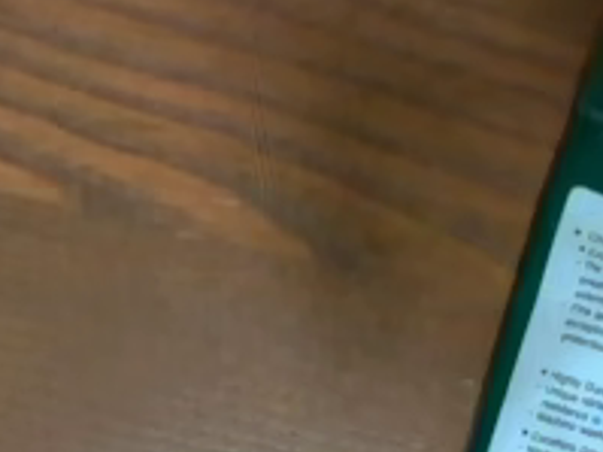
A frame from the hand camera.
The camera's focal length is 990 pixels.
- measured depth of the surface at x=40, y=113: 26.2 centimetres
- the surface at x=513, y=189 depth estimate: 24.8 centimetres
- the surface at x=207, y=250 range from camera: 25.3 centimetres
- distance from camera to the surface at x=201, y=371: 24.8 centimetres
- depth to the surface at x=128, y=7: 26.4 centimetres
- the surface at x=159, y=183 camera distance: 25.7 centimetres
